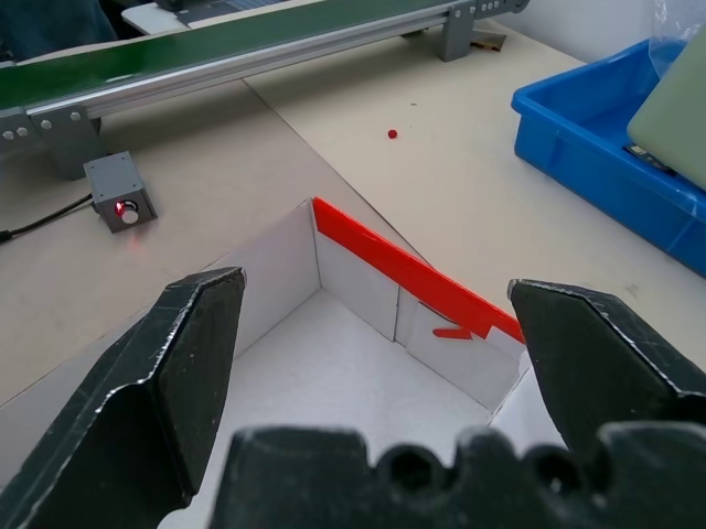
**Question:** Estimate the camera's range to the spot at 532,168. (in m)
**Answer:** The camera is 0.415 m from the spot at 532,168.

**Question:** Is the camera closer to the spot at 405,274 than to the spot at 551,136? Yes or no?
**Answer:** Yes

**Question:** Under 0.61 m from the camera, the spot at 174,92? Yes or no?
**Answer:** Yes

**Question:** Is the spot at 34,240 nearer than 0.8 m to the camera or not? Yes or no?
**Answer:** Yes

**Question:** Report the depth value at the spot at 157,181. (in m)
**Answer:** The depth is 0.402 m.

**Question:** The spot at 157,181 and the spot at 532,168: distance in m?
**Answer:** 0.353 m

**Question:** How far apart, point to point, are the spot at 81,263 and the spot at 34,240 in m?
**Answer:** It comes to 0.054 m.

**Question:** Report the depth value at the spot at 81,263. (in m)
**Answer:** Its depth is about 0.334 m.

